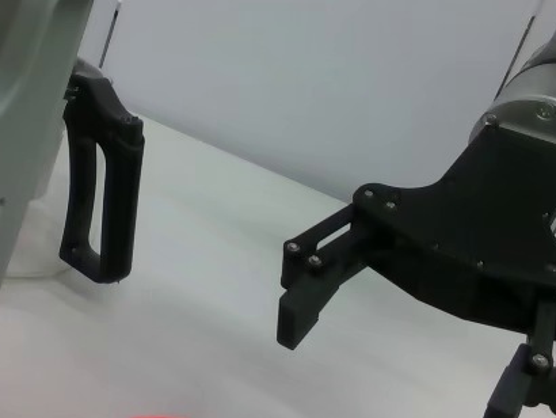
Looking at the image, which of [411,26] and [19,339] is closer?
[19,339]

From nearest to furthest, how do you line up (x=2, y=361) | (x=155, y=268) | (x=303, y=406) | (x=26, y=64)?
(x=26, y=64), (x=2, y=361), (x=303, y=406), (x=155, y=268)

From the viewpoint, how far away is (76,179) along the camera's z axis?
444mm

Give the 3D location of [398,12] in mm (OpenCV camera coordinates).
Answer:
(116, -191, 803)

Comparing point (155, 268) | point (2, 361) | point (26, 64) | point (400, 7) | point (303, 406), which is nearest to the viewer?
point (26, 64)

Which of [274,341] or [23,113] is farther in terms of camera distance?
[274,341]

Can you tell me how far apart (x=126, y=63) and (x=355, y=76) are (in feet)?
0.800

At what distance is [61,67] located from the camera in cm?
24.8

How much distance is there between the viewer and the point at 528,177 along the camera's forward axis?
13.71 inches

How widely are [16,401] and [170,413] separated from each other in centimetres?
7.3

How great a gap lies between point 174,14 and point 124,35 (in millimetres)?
61

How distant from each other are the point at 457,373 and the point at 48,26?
421mm

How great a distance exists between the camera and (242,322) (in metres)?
0.512

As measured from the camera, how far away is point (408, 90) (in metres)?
0.821

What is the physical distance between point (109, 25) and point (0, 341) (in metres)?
0.524

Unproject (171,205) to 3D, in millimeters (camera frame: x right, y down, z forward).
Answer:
(-85, -3, 656)

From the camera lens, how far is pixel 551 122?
37.3cm

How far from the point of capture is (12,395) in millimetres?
368

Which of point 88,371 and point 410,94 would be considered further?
point 410,94

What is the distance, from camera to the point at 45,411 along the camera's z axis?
36.6cm

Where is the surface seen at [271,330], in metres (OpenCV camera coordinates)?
(-0.004, 0.075, 0.517)

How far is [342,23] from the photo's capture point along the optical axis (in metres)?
0.816

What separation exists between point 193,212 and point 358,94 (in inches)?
10.10
